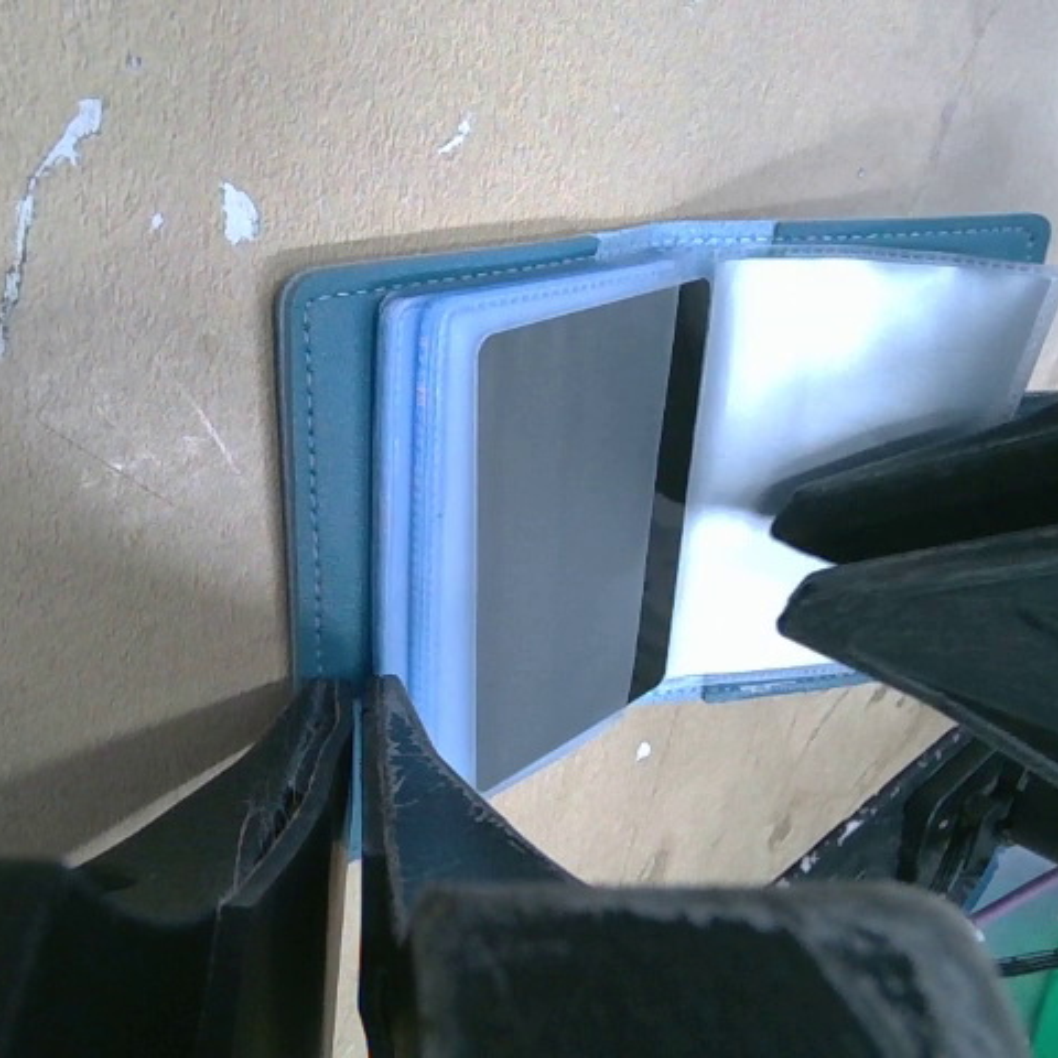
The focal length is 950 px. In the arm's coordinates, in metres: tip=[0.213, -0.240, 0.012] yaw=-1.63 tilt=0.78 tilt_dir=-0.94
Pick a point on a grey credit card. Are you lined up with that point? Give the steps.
Grey credit card: at (569, 541)
Where the gripper would land if it went straight down: (324, 676)
Error right in the image: about 0.044 m
Error up in the image: about 0.017 m
Image right, in the arm's axes = (cos(yaw), sin(yaw)) = (cos(-1.63), sin(-1.63)) = (-0.059, -0.998)
Image up, in the arm's axes = (-sin(yaw), cos(yaw)) = (0.998, -0.059)
Move = error right * image right + error up * image up = 0.044 * (-0.059, -0.998) + 0.017 * (0.998, -0.059) = (0.014, -0.045) m
New position = tip + move = (0.213, -0.240) + (0.014, -0.045) = (0.227, -0.285) m
Length of the move = sqrt(0.014^2 + (-0.045)^2) = 0.047 m
Lined up (within 0.02 m)? 0.047 >= 0.02, so no
